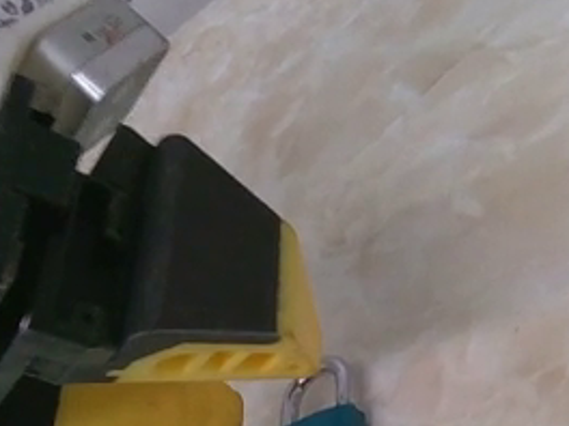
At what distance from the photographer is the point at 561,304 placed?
0.788ft

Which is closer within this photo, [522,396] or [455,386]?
[522,396]

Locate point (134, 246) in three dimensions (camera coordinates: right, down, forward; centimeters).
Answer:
(-3.4, 0.8, 19.3)

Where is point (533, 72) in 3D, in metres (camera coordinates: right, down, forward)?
(0.092, -0.051, 0.319)

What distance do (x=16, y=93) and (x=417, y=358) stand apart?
148 mm

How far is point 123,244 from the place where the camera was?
0.192 meters

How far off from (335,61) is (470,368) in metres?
0.240

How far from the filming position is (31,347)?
0.560 feet

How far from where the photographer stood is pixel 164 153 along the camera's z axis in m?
0.209

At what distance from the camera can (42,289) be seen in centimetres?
17.2

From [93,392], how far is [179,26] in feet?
1.719

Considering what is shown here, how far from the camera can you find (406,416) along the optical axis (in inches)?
10.19

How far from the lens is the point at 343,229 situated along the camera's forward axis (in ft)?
1.149

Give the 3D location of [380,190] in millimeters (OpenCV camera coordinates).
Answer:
(39, -8, 348)

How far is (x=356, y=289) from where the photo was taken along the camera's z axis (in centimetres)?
31.9

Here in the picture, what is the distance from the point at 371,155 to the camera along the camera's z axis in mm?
369

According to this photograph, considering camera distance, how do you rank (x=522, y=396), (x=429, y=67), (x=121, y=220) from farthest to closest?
(x=429, y=67), (x=522, y=396), (x=121, y=220)

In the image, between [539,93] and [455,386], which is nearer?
[455,386]

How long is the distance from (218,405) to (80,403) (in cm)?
4.4

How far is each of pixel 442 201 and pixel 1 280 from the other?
7.44 inches

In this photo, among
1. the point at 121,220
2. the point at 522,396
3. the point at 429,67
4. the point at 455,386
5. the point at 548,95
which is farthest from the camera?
the point at 429,67

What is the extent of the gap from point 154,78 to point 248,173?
0.859 ft

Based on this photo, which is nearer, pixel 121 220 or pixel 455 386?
pixel 121 220
